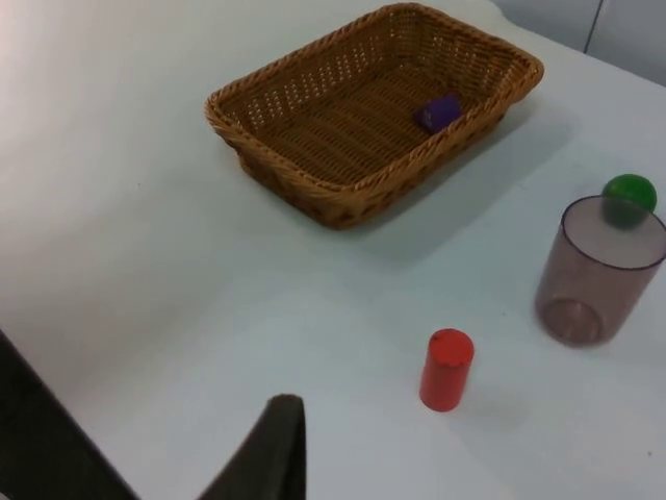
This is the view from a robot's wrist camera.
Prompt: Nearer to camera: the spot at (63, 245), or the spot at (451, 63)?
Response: spot at (63, 245)

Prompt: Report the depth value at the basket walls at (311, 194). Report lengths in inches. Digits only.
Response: 20.0

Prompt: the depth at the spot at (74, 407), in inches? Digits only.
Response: 17.4

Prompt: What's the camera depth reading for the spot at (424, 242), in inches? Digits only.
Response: 21.7

